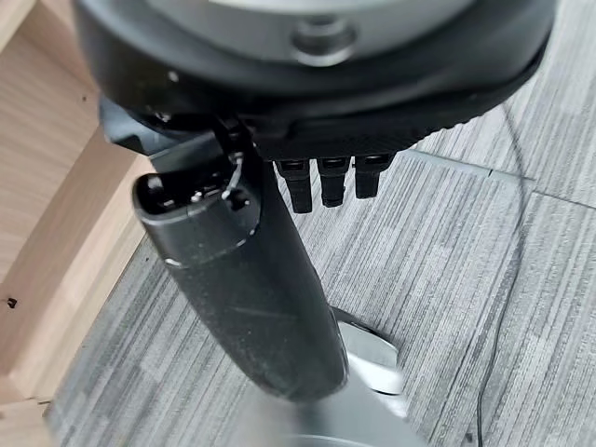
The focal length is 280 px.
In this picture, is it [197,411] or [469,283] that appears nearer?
[469,283]

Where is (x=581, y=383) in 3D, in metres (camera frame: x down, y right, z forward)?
(0.239, 0.451, 0.433)

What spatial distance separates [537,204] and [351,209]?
0.344 m

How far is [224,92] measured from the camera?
43 mm

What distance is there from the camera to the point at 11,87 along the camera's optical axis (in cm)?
65.5

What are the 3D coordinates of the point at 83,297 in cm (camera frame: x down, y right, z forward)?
(16.3, -53.5, 70.2)

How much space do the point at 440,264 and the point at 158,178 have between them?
574mm

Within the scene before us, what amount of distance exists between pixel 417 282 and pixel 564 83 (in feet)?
1.689

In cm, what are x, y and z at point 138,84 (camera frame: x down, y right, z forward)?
(-2.3, -2.5, 4.4)

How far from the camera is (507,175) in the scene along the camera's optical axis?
551 millimetres

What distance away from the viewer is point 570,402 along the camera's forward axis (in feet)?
1.411

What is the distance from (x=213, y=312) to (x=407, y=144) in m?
0.062

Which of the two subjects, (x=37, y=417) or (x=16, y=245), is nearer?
(x=37, y=417)

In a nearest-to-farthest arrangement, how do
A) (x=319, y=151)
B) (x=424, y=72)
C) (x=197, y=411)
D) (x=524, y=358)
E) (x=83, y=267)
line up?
(x=424, y=72) < (x=319, y=151) < (x=524, y=358) < (x=197, y=411) < (x=83, y=267)

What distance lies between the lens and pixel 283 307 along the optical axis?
75 millimetres

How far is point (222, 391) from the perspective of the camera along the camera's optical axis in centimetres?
61.2

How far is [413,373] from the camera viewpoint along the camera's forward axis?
0.504 meters

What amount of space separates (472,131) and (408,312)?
40.6 centimetres

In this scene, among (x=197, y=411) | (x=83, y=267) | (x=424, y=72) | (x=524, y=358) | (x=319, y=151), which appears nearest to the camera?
(x=424, y=72)

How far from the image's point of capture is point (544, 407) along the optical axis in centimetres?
43.8

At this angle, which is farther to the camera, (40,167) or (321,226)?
(40,167)

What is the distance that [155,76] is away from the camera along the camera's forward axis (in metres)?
0.042

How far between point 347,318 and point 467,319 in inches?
8.39
